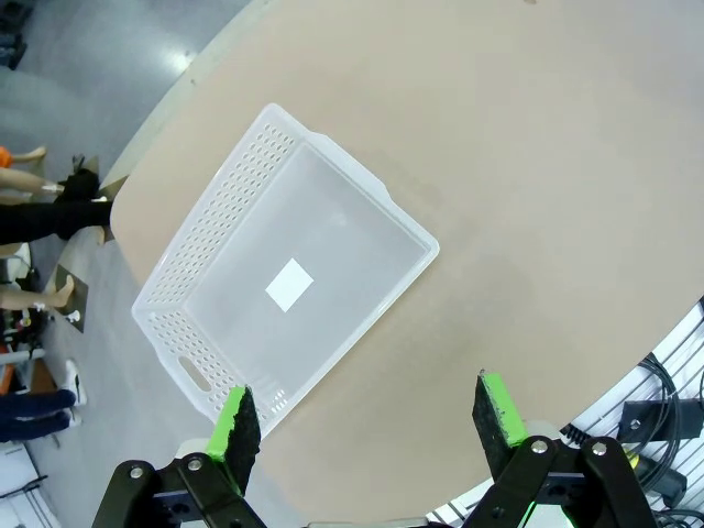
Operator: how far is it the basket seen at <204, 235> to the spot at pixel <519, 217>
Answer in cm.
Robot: 32.7 cm
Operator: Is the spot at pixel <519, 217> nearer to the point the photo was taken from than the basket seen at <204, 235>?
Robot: Yes
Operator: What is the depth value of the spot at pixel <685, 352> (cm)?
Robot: 40.4 cm
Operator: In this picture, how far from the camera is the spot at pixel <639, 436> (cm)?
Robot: 41.1 cm
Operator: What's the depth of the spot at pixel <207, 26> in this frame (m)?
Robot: 1.522 m
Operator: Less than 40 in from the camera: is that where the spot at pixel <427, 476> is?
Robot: Yes
